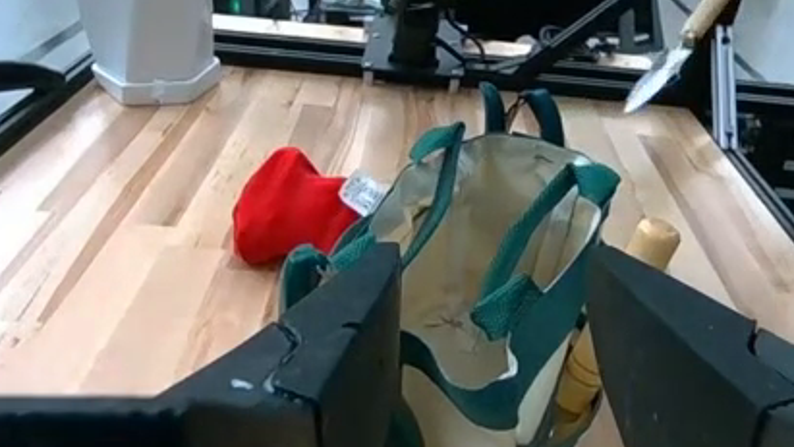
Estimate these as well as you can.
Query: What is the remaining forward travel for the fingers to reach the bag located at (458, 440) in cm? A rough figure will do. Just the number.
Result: 8
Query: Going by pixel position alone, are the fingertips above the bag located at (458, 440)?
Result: yes
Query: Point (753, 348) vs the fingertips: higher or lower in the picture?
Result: lower
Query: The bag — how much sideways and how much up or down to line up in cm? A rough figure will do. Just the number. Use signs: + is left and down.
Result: [0, 11]
